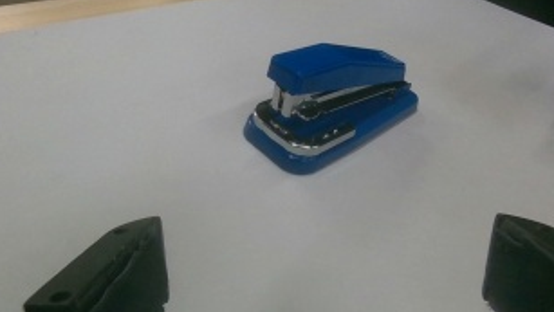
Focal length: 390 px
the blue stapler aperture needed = 7 centimeters
